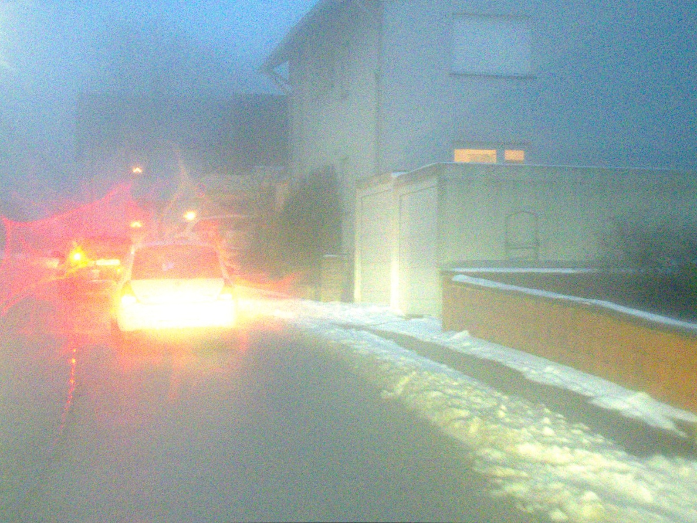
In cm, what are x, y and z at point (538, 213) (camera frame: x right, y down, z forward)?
(299, -75, 2350)

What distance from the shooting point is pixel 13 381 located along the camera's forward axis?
617 inches

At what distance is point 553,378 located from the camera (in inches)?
569

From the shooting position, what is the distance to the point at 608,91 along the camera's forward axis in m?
32.3

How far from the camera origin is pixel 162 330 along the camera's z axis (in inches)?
734

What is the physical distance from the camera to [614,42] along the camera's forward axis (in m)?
32.4

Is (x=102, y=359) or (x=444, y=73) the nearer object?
(x=102, y=359)

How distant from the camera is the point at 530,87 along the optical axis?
3197 cm

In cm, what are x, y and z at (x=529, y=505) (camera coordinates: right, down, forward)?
(102, 137, 847)

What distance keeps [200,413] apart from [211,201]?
28.7 metres

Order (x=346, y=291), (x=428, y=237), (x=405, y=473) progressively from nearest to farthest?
(x=405, y=473), (x=428, y=237), (x=346, y=291)

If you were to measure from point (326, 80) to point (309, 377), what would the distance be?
81.5ft

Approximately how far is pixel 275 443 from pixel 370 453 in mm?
802

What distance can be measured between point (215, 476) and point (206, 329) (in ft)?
30.8

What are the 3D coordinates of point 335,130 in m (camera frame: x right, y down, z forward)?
(-0.33, -3.35, 38.59)

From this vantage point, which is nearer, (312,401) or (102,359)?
(312,401)

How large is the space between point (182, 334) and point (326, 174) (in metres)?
21.1

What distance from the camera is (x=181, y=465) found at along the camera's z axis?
9.92 metres

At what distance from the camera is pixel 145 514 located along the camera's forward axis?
26.7 feet

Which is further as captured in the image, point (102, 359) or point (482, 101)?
point (482, 101)

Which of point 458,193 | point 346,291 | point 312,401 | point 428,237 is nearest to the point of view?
point 312,401

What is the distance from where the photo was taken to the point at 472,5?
31803mm

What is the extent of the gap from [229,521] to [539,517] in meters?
1.66
